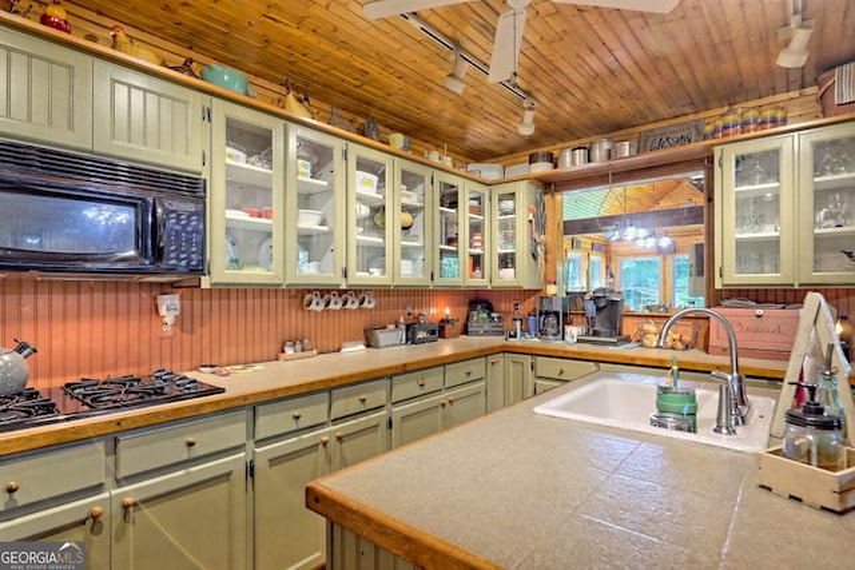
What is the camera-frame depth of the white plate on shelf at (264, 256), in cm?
233.0
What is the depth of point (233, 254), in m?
2.211
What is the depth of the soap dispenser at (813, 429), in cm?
84.6
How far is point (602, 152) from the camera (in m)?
3.430
